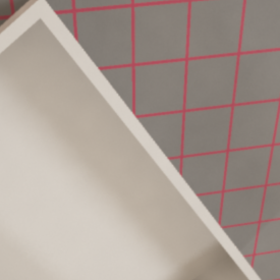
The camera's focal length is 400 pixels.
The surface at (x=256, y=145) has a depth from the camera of 0.248 m.
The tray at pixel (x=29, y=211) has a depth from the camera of 0.221 m.
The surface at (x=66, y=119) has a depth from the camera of 0.205 m.
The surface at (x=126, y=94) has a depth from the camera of 0.212 m.
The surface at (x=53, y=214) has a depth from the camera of 0.226 m.
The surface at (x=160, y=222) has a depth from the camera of 0.249 m.
